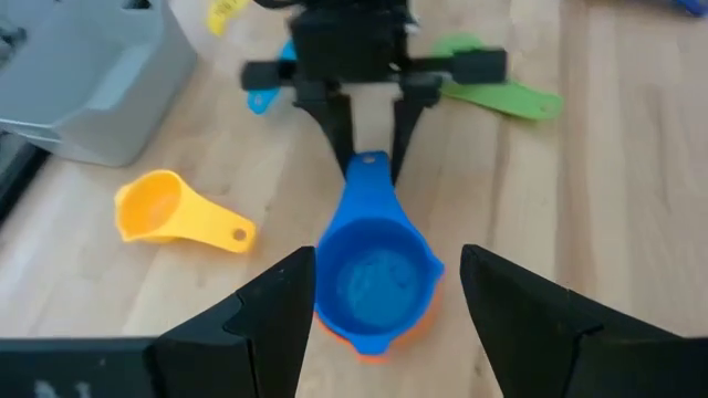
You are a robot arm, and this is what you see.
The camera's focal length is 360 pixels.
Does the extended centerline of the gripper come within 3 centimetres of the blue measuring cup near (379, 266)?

Nope.

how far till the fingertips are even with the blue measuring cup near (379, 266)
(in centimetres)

12.3

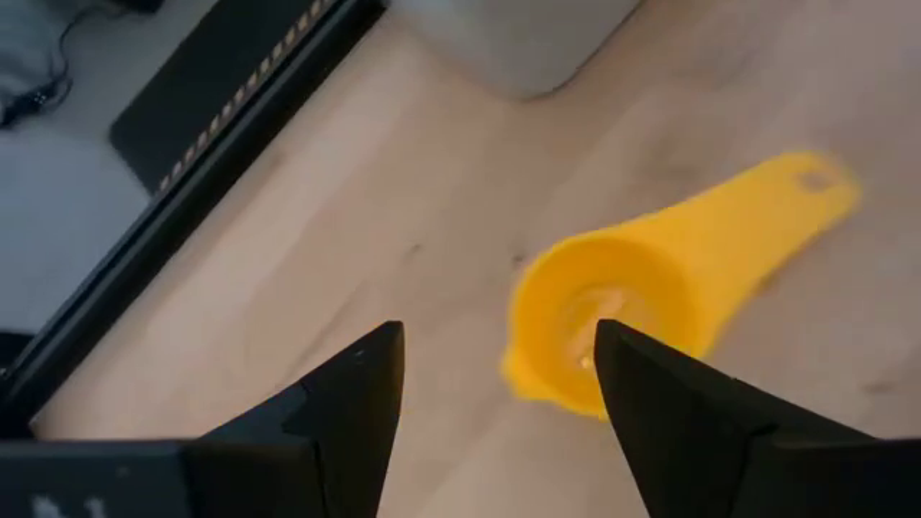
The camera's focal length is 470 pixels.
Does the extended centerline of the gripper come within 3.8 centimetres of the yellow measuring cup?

Nope.

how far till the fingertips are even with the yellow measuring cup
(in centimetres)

5.1

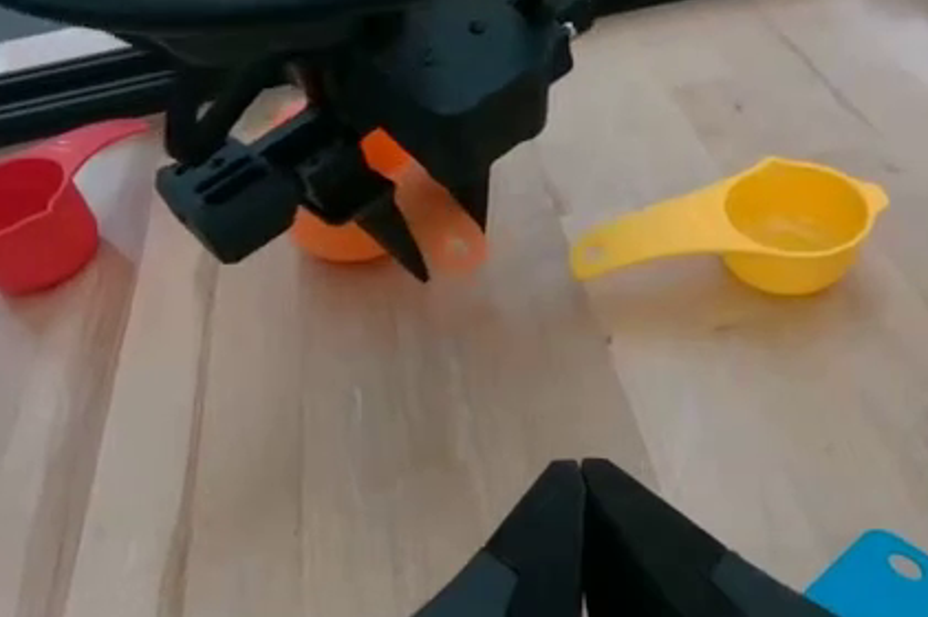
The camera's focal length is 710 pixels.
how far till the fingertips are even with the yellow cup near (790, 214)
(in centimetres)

24.8

